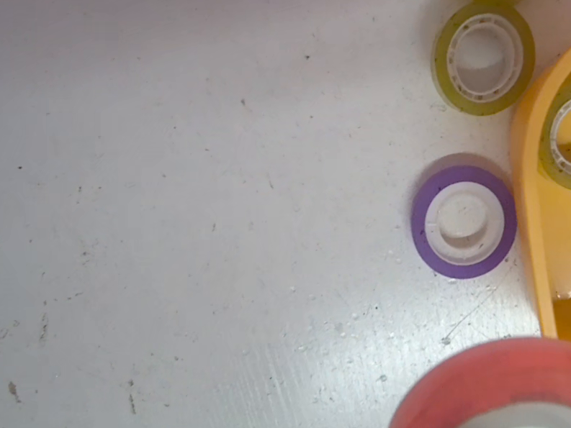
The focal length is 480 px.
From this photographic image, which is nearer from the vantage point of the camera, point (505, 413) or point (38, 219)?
point (505, 413)

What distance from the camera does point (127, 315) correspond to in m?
0.271

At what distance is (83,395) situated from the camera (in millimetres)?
284

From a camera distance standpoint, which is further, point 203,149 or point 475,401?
point 203,149

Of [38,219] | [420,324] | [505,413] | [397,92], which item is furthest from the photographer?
[38,219]

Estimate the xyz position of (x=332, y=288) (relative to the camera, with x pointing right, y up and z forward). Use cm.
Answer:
(2.6, -3.5, 24.9)

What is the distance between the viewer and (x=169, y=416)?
27.9cm

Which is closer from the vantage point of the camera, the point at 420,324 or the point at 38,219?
the point at 420,324

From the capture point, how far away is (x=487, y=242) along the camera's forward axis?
0.224 m

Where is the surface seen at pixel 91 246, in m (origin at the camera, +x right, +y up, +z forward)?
(-0.087, -0.014, 0.266)

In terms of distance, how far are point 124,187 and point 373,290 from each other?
0.127 m

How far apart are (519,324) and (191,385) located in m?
0.173

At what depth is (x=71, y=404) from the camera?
286mm

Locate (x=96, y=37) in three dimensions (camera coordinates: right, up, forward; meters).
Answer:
(-0.079, 0.075, 0.244)

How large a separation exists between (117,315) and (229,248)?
0.209 feet

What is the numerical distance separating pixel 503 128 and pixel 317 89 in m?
0.092

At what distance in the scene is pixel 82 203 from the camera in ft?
0.859

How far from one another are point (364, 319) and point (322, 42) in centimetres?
13.0

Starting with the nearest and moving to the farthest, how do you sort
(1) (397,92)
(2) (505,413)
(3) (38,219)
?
1. (2) (505,413)
2. (1) (397,92)
3. (3) (38,219)

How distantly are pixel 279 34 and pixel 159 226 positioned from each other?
0.104 meters

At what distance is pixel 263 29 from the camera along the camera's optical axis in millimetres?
229

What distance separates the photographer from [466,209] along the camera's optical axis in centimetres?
22.7

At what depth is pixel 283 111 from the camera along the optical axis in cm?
23.5
